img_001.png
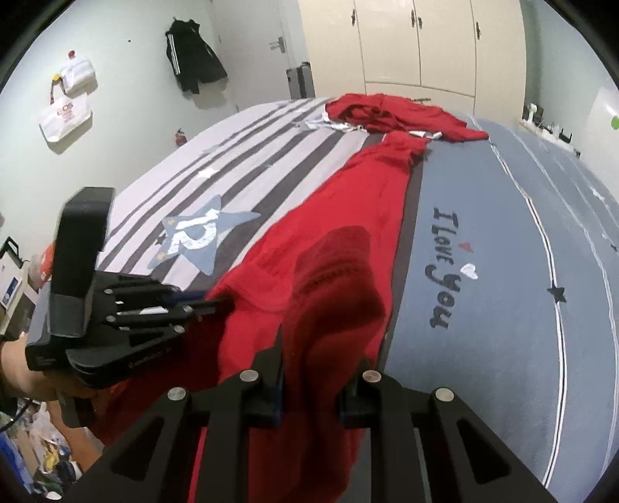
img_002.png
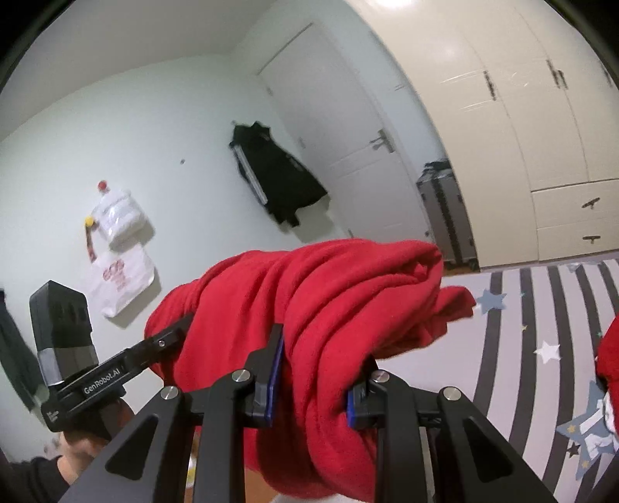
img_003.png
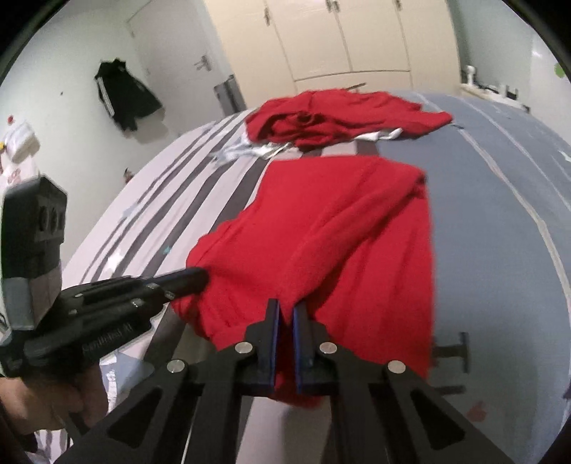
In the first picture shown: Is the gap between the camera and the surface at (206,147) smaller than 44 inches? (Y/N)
Y
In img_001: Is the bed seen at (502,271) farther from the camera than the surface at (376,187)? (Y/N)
N
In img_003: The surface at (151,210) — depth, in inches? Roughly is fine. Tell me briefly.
17 inches or so.
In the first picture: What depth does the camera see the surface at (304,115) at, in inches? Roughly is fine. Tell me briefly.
30 inches, roughly.
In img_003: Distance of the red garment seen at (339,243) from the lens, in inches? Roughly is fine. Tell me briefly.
6 inches, roughly.
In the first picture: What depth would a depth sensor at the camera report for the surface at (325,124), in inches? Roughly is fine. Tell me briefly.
Close to 26 inches.
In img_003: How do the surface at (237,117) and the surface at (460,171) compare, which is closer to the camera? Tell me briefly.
the surface at (460,171)
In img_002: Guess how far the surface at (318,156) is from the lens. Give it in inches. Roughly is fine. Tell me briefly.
Estimated at 80 inches.
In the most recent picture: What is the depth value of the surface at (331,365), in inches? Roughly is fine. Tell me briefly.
Close to 3 inches.
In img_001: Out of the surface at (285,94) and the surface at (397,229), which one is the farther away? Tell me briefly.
The surface at (285,94) is further.
